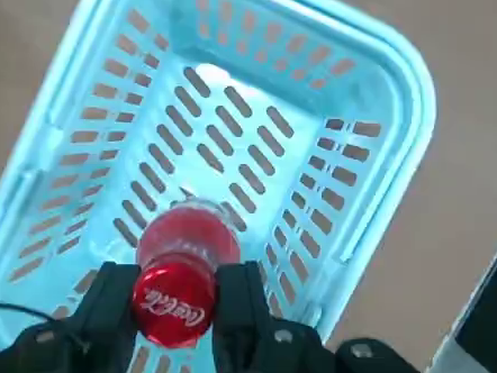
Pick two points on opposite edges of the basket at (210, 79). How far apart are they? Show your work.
Actual span ≈ 23.2 cm
Opposite edges: (34, 102), (372, 252)
Span in pixels = √((372 - 34)² + (252 - 102)²) = 370 px
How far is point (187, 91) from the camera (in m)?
0.45
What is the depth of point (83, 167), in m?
0.36
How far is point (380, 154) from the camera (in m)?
0.28
